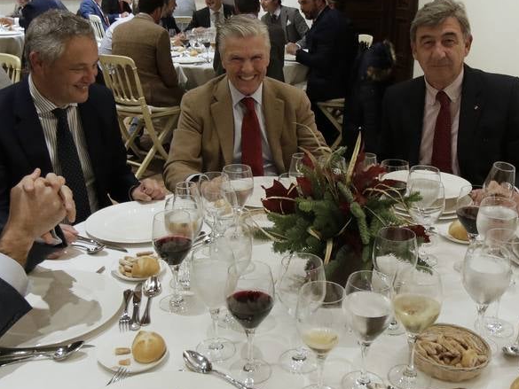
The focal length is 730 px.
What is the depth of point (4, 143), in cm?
196.8
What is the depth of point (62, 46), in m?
1.94
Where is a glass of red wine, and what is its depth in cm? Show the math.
Location: (251, 314)
Edges: (251, 263), (254, 385)
Size in pixels = sqrt((254 - 251)^2 + (385 - 263)^2) = 122 px
Real size: about 18.7 cm
Depth = focal length * real size / size in pixels = 730 * 18.7 / 122 = 111.9 cm
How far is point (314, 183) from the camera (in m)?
1.31
